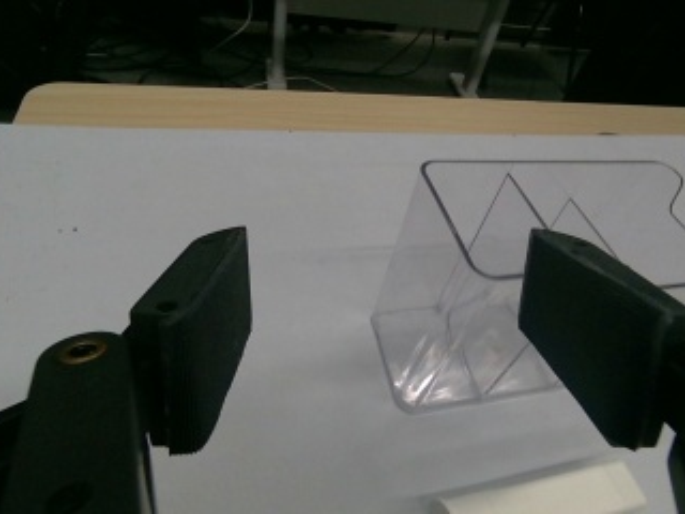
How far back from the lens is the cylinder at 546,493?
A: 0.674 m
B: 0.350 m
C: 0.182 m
C
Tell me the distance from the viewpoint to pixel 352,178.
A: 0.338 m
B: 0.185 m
A
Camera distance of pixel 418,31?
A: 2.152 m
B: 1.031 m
A
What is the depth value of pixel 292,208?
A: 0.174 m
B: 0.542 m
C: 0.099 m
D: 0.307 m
D
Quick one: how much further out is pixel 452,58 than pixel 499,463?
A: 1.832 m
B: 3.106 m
A
